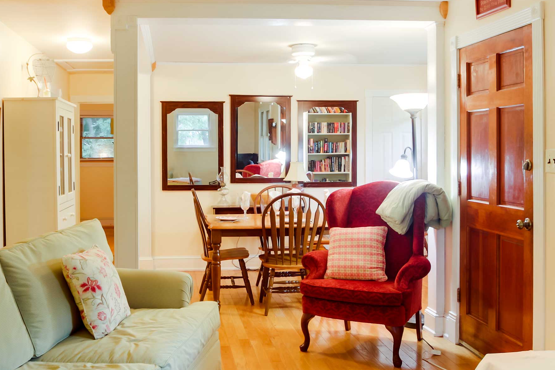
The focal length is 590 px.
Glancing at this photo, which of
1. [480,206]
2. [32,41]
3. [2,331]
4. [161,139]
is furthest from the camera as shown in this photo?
[161,139]

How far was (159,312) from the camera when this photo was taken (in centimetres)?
320

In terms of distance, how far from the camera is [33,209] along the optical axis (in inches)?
187

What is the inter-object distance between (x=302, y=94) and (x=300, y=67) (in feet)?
3.16

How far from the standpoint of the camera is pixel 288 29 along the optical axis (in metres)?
4.93

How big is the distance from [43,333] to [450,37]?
320 cm

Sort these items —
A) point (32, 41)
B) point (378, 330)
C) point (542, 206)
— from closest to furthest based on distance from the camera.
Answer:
1. point (542, 206)
2. point (378, 330)
3. point (32, 41)

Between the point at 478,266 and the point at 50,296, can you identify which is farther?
the point at 478,266

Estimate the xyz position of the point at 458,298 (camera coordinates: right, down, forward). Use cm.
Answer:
(122, 76, 411)

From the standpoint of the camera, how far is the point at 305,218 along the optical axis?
481 cm

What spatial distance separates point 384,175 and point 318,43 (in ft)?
7.05

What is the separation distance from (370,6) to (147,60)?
88.3 inches

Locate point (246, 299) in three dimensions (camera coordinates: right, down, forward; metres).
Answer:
(-0.30, 1.05, 5.47)

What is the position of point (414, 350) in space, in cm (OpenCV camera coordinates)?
(91, 111, 407)

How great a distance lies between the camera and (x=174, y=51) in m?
5.94

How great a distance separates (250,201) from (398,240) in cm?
243

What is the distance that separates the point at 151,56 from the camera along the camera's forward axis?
19.5 ft

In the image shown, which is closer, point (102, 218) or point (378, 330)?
point (378, 330)

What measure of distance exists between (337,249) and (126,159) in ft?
5.09

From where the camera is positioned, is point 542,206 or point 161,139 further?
point 161,139

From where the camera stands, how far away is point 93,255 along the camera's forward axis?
2.99m

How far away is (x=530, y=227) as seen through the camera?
3322 millimetres

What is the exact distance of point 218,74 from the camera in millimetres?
6692
